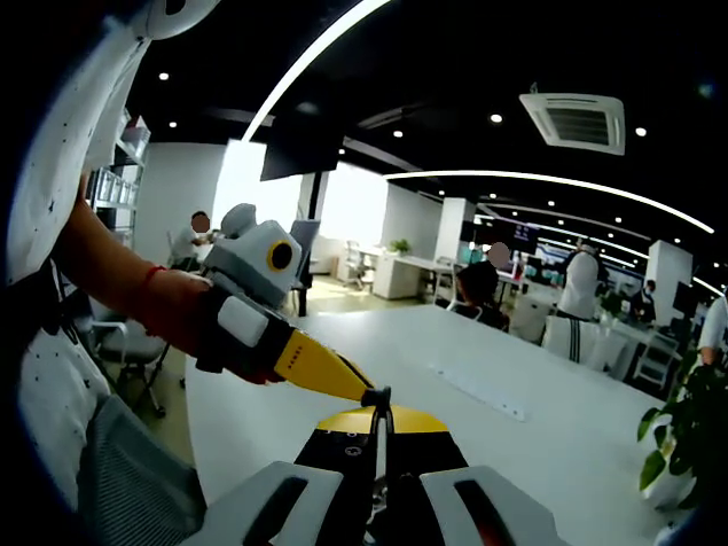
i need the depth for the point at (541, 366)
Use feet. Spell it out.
two feet
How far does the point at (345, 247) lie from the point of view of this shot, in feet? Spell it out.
seventeen feet
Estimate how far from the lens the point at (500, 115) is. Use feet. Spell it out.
eight feet
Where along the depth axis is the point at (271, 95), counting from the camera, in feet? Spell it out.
seven feet
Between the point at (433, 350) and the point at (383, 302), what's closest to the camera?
the point at (433, 350)
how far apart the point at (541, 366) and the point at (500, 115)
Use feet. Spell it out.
ten feet
